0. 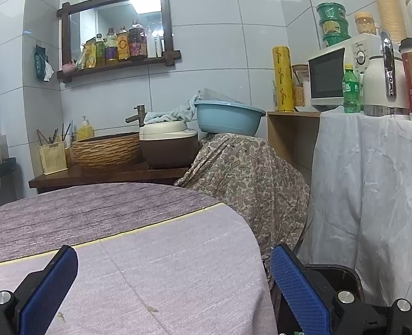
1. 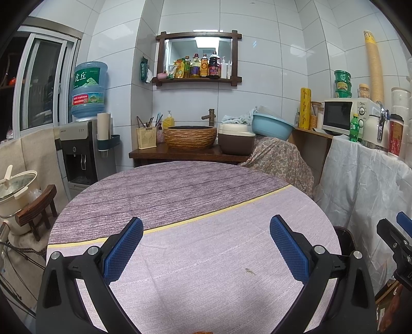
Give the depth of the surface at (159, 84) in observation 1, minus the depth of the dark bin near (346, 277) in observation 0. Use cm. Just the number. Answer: 70.9
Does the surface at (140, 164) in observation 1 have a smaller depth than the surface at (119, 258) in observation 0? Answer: no
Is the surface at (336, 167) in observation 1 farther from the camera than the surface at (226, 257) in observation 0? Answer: yes
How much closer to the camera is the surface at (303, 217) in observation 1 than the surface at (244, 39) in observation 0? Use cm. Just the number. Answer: 95.6
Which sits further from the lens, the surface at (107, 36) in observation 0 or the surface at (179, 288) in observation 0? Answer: surface at (107, 36) in observation 0
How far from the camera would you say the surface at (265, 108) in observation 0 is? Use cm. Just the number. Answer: 141.0
